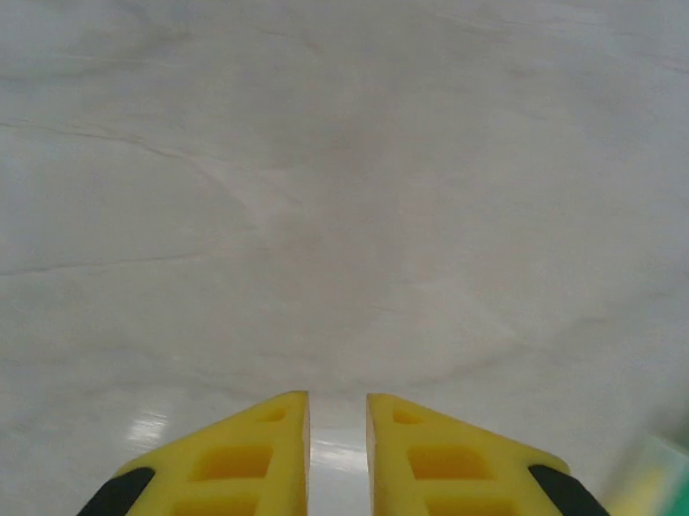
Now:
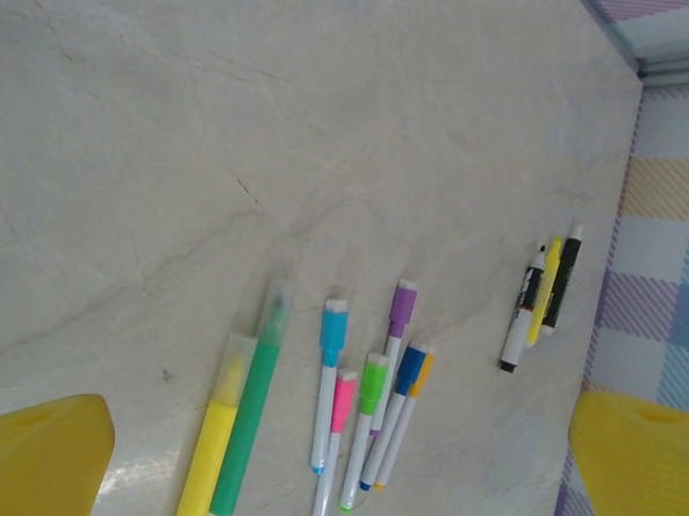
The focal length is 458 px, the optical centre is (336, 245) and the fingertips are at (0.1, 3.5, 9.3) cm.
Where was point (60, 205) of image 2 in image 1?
[476, 243]
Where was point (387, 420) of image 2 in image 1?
out of view
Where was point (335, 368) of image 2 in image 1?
out of view
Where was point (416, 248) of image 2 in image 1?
out of view
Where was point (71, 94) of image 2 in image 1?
[510, 117]
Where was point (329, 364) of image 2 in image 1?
out of view
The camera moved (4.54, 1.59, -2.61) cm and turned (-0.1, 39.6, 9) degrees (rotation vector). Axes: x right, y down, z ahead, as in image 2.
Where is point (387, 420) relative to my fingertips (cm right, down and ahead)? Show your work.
Match in image 1: out of view, so can't triangulate
Estimated depth: about 33.4 cm
Right of the camera = (x - centre x) * depth / focal length = (387 - 336) * 33.4 / 458 = 3.7 cm
Down from the camera = (y - centre y) * depth / focal length = (420 - 245) * 33.4 / 458 = 12.8 cm
Offset = (right, down, depth) - fingertips = (3.7, 12.8, 33.4) - (0.1, 3.5, 9.3) = (3.6, 9.3, 24.1) cm
Would closing now pinch that exact spot? no
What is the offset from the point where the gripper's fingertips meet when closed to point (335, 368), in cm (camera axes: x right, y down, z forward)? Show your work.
Match in image 1: out of view, so can't triangulate
Estimated depth: about 28.5 cm
Right of the camera = (x - centre x) * depth / focal length = (335 - 336) * 28.5 / 458 = -0.1 cm
Down from the camera = (y - centre y) * depth / focal length = (368 - 245) * 28.5 / 458 = 7.7 cm
Offset = (right, down, depth) - fingertips = (-0.1, 7.7, 28.5) - (0.1, 3.5, 9.3) = (-0.2, 4.2, 19.2) cm
Would closing now pinch that exact spot? no
